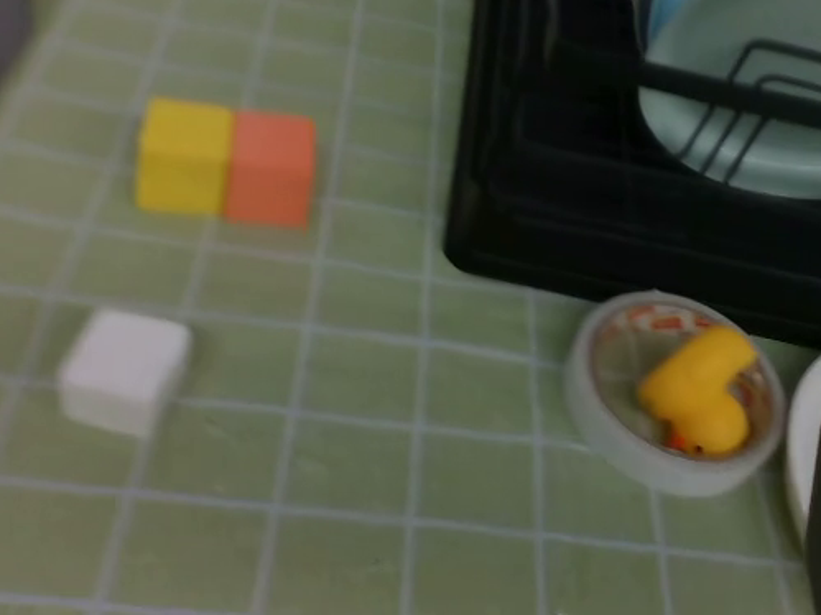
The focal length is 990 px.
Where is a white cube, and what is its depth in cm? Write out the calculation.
Position in the image: (127, 370)
Opposite edges: (107, 431), (136, 315)
Size in pixels = √((136 − 107)² + (431 − 315)²) = 120 px
Real size ≈ 4.4 cm
Distance from the camera = focal length × real size / size in pixels = 990 × 4.4 / 120 = 36.3 cm
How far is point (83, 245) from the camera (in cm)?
43.2
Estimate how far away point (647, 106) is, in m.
0.496
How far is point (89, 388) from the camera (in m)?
0.356
